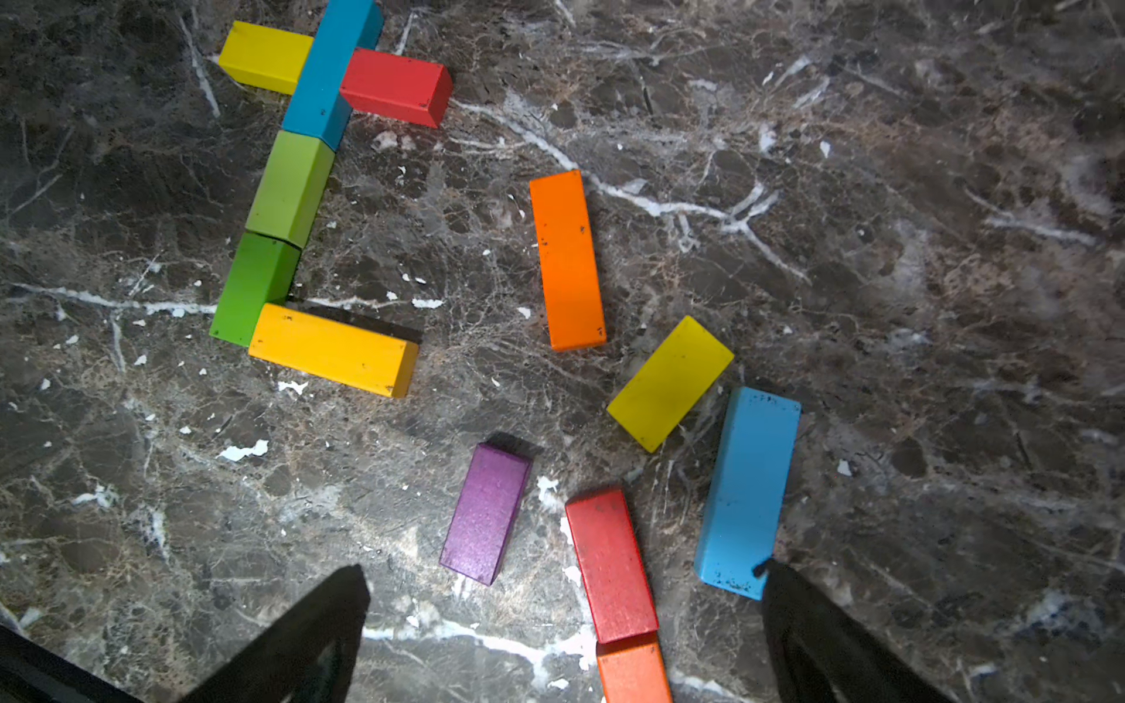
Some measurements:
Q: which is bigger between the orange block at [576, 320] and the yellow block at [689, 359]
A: the orange block
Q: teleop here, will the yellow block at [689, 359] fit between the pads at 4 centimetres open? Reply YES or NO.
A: YES
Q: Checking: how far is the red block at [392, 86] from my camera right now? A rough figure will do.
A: roughly 23 centimetres
